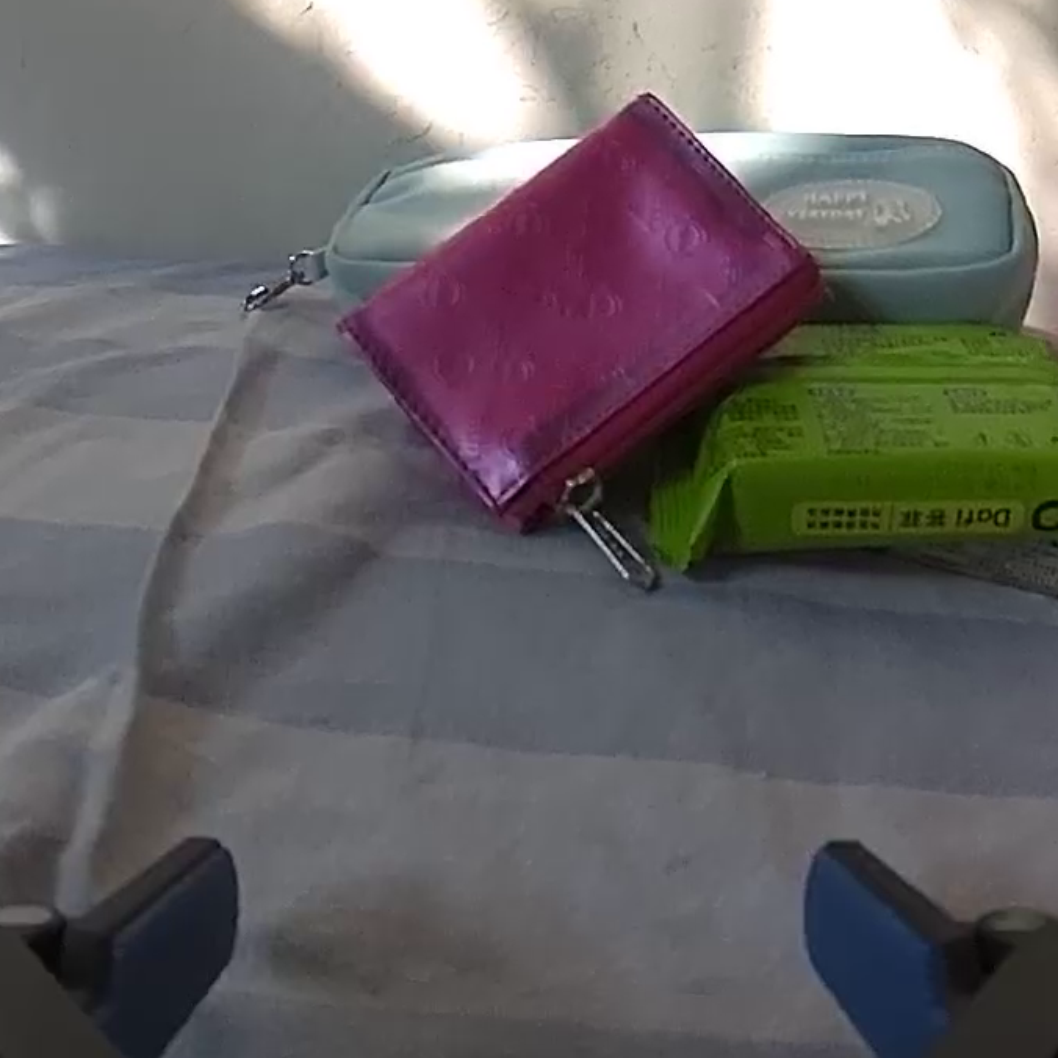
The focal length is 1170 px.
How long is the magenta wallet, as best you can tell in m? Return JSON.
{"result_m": 0.098}

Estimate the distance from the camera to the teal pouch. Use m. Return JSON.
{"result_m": 0.315}

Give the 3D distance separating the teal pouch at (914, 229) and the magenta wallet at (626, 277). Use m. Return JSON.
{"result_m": 0.106}

